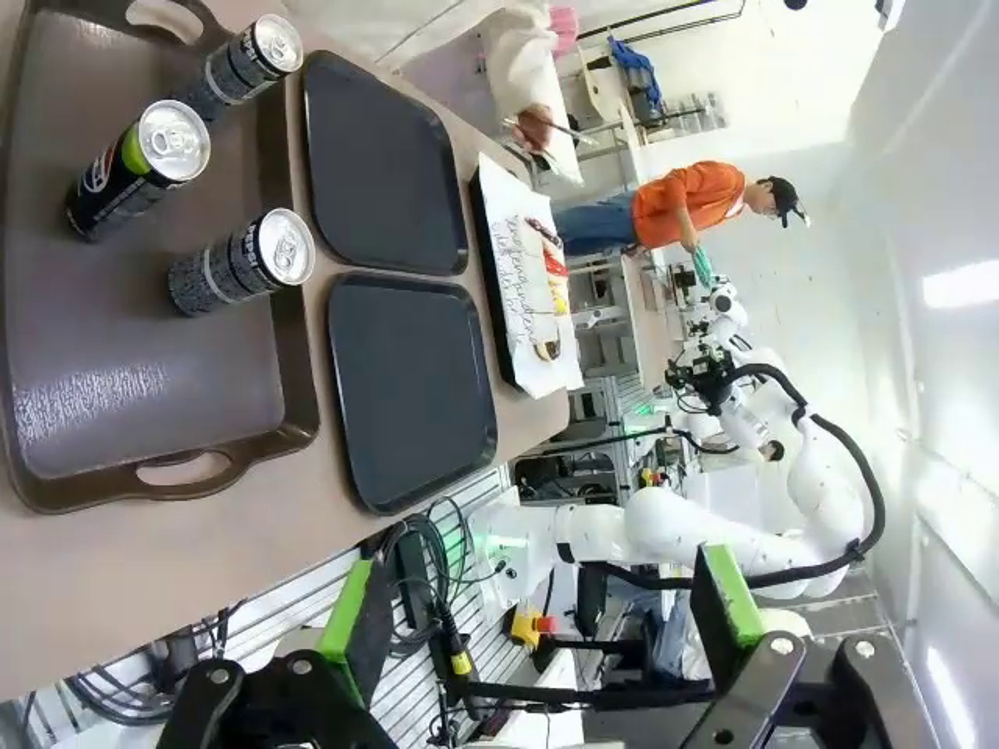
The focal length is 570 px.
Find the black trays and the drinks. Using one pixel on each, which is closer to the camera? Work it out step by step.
Black trays: at (408, 390), depth ≈ 65.9 cm
Drinks: at (241, 262), depth ≈ 33.0 cm
Compare the depths: 33.0 < 65.9
Closer to the camera: drinks
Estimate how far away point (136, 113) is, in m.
0.343
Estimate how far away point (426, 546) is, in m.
0.893
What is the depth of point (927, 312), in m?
2.806
